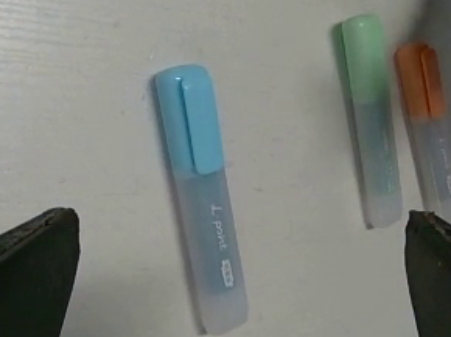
### Length of the blue marker seen at (x=187, y=101)? Use a full sentence.
At its longest, the blue marker seen at (x=187, y=101) measures roughly 11.9 cm.

### Would you say the blue marker seen at (x=187, y=101) is wider than 1 cm? Answer yes or no.
Yes

### I want to know how far the blue marker seen at (x=187, y=101) is from the camera. Use a full sentence.
In this image, the depth of the blue marker seen at (x=187, y=101) is roughly 24.7 cm.

